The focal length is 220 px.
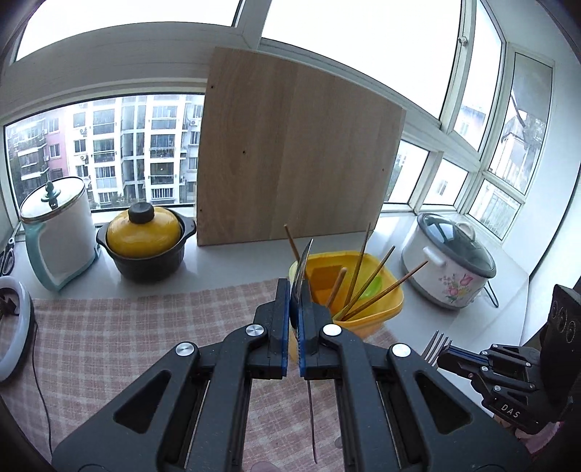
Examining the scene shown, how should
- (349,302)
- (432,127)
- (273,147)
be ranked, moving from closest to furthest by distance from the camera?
1. (349,302)
2. (273,147)
3. (432,127)

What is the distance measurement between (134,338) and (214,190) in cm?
31.2

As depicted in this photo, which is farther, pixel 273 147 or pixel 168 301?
pixel 273 147

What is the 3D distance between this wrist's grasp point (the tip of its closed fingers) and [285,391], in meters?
0.225

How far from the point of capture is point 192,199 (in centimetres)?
54.5

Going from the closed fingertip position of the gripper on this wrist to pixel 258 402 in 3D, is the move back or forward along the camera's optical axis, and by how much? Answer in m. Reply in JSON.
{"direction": "forward", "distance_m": 0.098}

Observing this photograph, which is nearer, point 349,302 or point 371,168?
point 349,302

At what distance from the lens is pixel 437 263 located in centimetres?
40.2

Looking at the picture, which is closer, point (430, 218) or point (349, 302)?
point (349, 302)

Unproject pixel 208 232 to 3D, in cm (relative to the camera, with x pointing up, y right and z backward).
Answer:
(-0.7, -17.7, -46.1)

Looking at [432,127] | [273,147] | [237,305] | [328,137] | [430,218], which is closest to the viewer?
[237,305]

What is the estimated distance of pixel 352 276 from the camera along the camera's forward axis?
33.7 cm

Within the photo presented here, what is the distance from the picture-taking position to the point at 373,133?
531 mm

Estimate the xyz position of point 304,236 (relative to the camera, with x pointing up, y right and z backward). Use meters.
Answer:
(-0.021, 0.035, -0.592)

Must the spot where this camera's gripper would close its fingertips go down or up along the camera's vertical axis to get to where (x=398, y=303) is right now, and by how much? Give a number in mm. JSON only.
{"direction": "down", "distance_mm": 61}

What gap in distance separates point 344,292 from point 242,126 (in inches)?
13.89

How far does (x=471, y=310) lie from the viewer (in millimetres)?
463

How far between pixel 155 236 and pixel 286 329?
329 millimetres

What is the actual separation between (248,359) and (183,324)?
297 millimetres

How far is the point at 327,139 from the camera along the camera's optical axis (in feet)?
1.584

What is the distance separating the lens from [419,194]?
36.69 inches

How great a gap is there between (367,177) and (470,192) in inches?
49.31

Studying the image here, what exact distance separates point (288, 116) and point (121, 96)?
380 millimetres

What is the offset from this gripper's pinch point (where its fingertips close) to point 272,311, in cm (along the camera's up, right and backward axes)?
(-0.1, -0.8, 3.8)

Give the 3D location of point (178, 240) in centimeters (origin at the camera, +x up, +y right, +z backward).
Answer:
(-2.0, -19.9, -35.9)

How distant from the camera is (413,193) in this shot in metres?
0.961

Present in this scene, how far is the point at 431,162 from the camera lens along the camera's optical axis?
848mm
